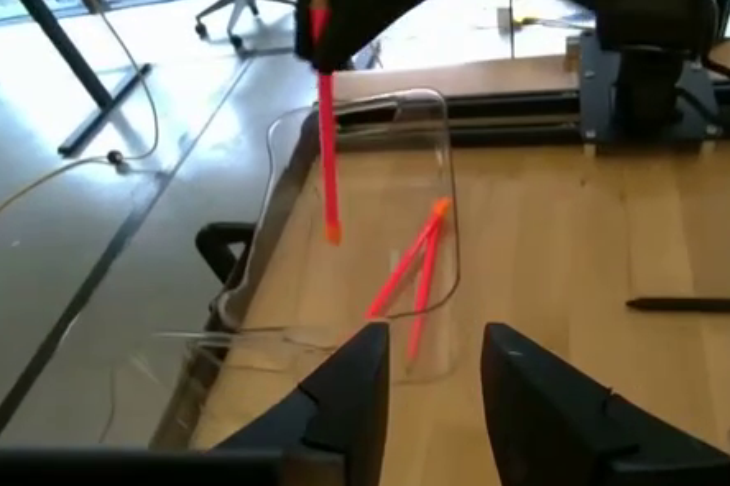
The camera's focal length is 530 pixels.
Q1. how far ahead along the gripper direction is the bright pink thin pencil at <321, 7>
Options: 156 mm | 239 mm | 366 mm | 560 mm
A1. 156 mm

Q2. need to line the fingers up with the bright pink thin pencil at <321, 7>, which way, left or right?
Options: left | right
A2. left

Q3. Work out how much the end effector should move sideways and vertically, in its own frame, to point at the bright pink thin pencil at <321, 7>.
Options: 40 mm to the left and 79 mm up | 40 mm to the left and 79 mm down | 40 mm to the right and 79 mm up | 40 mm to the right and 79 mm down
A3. 40 mm to the left and 79 mm up

